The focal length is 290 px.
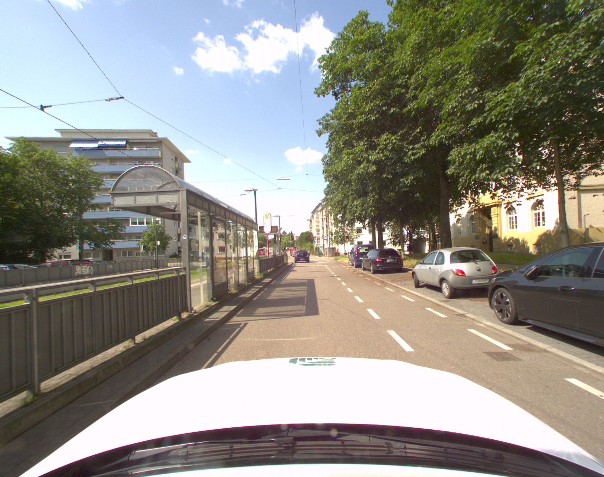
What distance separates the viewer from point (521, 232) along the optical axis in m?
26.6

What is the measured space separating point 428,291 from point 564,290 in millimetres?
5589

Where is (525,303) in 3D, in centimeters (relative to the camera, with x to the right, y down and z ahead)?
(391, 112, 489)

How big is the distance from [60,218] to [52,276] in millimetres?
17878

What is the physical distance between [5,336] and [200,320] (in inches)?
143

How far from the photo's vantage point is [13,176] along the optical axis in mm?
24843

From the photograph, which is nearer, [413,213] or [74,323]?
[74,323]

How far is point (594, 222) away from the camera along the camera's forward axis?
22.3 m

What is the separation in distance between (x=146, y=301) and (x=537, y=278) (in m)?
6.24

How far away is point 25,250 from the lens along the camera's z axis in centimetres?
2737

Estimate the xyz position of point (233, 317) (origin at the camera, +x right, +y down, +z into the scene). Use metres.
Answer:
(-1.56, 1.80, 6.59)

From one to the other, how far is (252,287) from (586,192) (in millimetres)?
27606

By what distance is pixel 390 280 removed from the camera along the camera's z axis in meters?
13.3

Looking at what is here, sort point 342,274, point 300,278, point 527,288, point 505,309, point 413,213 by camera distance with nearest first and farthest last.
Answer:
point 527,288
point 505,309
point 300,278
point 342,274
point 413,213

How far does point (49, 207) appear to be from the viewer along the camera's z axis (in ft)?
89.7

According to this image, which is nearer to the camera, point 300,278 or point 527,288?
point 527,288

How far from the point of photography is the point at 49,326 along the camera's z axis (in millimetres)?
2757

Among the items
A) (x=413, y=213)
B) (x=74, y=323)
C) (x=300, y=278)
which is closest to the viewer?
(x=74, y=323)

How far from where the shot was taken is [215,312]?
667 centimetres

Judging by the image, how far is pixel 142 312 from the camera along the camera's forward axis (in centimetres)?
428

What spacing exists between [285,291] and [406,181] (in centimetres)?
692

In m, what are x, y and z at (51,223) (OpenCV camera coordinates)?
(-23.16, -1.33, 27.40)

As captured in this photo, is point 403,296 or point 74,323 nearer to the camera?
point 74,323
